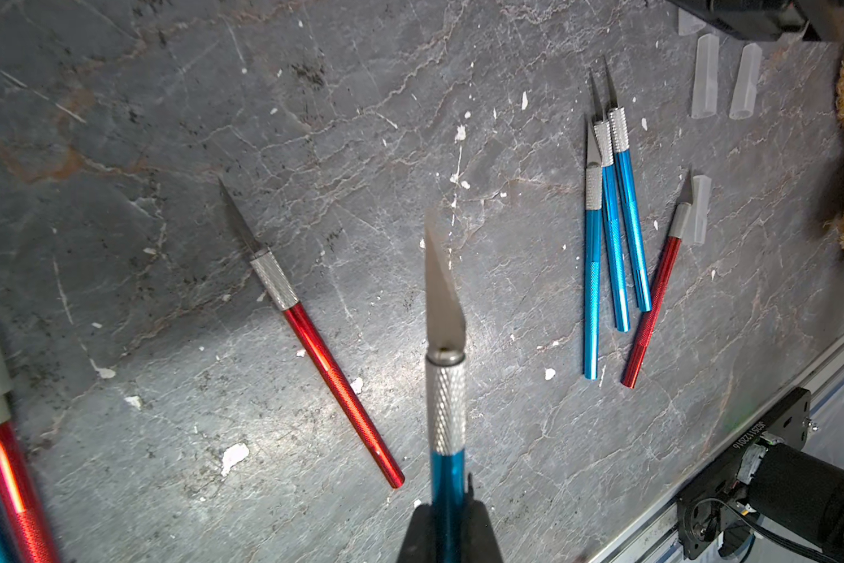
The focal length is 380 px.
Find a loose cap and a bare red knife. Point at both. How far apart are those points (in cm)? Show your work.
Loose cap: at (701, 209), depth ≈ 23.8 cm
Bare red knife: at (330, 366), depth ≈ 15.1 cm
Offset across the image ≈ 22.0 cm
Depth offset = 23.8 - 15.1 = 8.7 cm
Distance = √(offset across the image² + depth offset²) = √(22.0² + 8.7²) = 23.7 cm
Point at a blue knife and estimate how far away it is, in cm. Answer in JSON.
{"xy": [446, 402], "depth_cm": 7.1}
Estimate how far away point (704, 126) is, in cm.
23.6
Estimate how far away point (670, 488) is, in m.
0.306
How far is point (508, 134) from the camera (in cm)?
17.3
